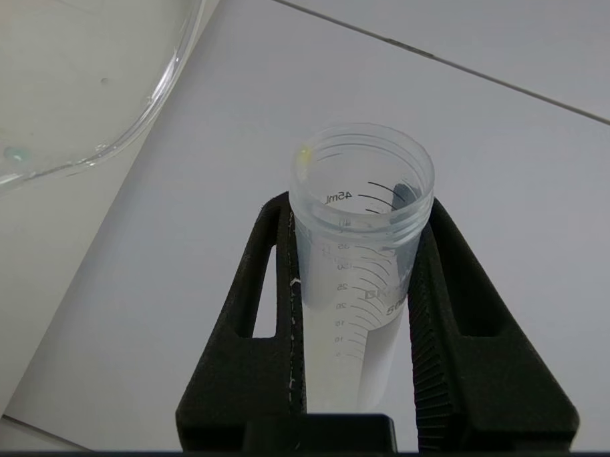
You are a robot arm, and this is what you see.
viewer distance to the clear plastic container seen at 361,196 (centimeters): 17.6
